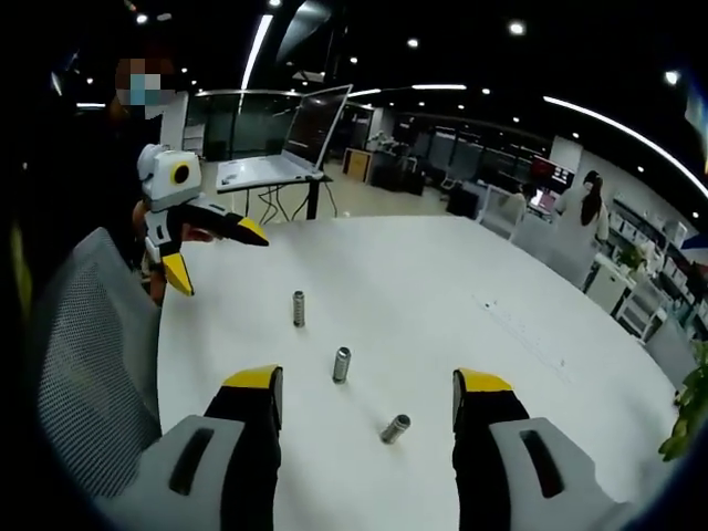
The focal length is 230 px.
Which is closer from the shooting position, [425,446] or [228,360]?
[425,446]

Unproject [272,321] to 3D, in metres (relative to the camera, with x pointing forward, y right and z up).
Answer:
(0.322, -0.133, -0.076)

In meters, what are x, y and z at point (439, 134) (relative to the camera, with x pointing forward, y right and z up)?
(4.914, 1.917, 3.378)

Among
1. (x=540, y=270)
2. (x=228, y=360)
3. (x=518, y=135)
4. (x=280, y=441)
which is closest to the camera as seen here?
(x=280, y=441)

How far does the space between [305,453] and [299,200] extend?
3.617m

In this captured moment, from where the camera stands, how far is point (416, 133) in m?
5.173

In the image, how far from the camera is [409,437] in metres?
0.206

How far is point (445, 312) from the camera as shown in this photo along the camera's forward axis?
411 millimetres

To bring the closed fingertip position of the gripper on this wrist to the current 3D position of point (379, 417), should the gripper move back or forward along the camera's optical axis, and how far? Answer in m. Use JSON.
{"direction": "forward", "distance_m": 0.100}

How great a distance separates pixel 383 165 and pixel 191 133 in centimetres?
495.5

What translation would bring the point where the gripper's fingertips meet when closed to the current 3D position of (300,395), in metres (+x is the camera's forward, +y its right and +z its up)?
(0.107, -0.075, -0.081)

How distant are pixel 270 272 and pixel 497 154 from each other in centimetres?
559.0

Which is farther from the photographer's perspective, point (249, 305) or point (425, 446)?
point (249, 305)

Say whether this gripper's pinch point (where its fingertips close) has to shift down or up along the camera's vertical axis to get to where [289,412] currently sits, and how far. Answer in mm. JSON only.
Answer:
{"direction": "down", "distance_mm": 92}

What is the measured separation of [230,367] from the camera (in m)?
0.238

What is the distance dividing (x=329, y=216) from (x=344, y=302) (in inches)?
111.45

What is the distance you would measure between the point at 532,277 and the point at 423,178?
5.199 m

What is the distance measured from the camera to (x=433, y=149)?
16.881 feet

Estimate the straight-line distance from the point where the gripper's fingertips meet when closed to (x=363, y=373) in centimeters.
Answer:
16.6

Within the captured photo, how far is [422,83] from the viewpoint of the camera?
395.4 cm

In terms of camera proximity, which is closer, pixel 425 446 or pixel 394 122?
pixel 425 446

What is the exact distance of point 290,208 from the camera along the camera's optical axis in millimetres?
3102

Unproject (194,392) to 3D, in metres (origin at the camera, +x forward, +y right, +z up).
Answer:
(0.192, -0.197, -0.143)

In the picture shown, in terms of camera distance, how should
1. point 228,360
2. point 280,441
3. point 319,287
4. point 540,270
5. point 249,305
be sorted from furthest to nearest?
point 540,270 > point 319,287 > point 249,305 > point 228,360 > point 280,441

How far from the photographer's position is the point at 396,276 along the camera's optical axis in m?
0.492

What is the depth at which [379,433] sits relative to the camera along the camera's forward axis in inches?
8.21

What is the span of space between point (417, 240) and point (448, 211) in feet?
14.201
